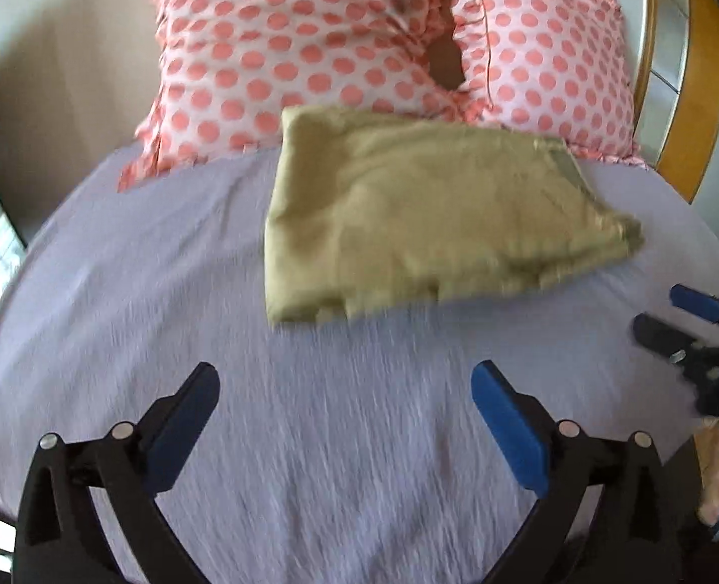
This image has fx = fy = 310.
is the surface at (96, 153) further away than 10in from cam Yep.
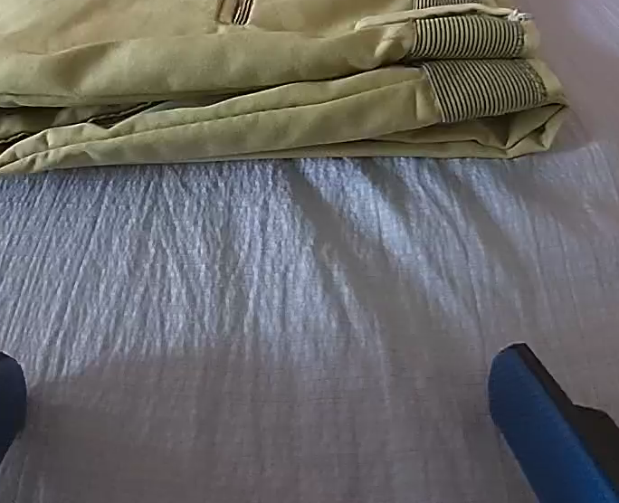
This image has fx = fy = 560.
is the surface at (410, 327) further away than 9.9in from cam Nope.
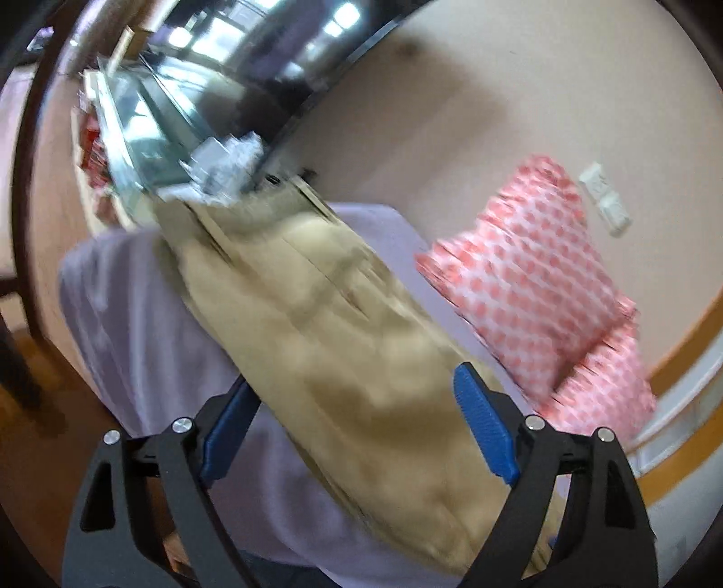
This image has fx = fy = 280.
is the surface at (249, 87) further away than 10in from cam Yep.
